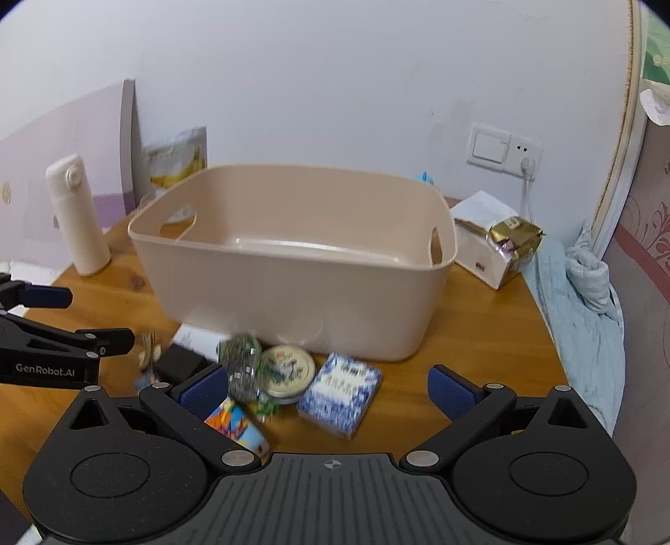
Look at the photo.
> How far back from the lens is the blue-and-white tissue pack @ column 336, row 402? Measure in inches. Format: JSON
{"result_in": 9.2}
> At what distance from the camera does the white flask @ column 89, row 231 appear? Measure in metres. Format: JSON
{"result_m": 0.346}
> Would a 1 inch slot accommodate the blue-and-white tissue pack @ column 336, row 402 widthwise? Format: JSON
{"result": false}
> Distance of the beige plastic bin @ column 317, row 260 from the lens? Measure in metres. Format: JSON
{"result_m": 0.208}
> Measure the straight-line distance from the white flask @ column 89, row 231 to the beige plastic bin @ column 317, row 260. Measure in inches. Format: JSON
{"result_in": 14.9}
